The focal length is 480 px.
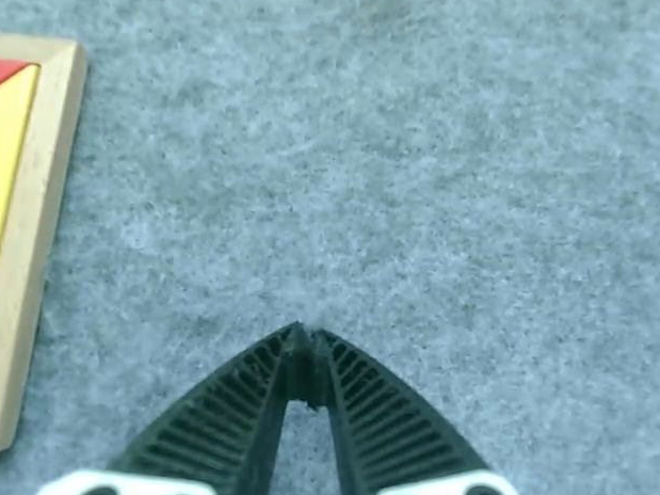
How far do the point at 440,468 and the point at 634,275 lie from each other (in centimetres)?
10.4

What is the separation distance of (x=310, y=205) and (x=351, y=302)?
0.107 feet

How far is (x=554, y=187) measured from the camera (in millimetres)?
152

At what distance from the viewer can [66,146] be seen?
5.82 inches

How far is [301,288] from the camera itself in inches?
5.67

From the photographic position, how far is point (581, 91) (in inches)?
6.31

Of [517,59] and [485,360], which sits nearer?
[485,360]

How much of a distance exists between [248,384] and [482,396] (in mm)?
73

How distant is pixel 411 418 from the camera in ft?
0.30

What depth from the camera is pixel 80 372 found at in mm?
137

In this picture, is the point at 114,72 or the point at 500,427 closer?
the point at 500,427

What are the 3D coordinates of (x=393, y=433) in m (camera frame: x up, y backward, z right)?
(-0.035, -0.089, 0.012)

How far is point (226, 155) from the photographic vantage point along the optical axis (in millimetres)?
152

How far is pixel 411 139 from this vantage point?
0.510ft

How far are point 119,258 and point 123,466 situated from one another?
0.08 meters

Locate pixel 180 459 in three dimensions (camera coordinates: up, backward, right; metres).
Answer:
(-0.036, -0.083, -0.025)

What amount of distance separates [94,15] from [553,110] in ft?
0.51

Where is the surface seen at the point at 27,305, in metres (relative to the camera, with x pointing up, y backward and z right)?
(-0.016, -0.134, -0.083)

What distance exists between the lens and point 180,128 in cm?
15.3

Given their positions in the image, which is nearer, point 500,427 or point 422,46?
point 500,427
